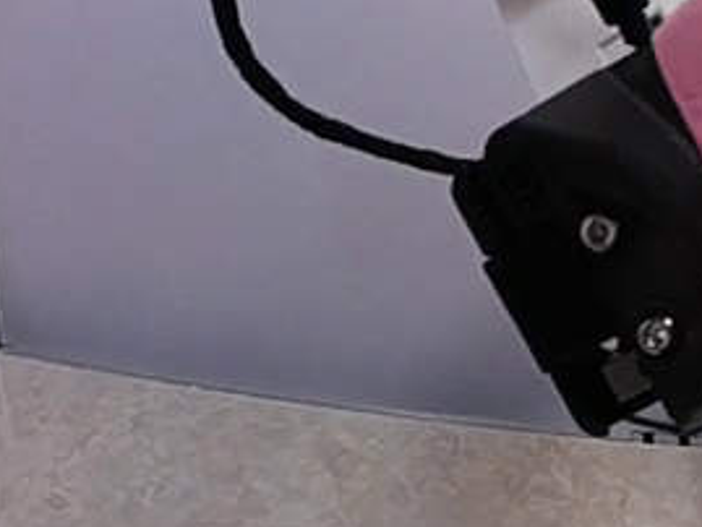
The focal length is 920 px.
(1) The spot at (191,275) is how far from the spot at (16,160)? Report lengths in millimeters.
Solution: 202 mm
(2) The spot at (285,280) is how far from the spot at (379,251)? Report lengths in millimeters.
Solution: 90 mm
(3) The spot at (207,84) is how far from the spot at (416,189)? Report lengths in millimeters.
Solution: 192 mm
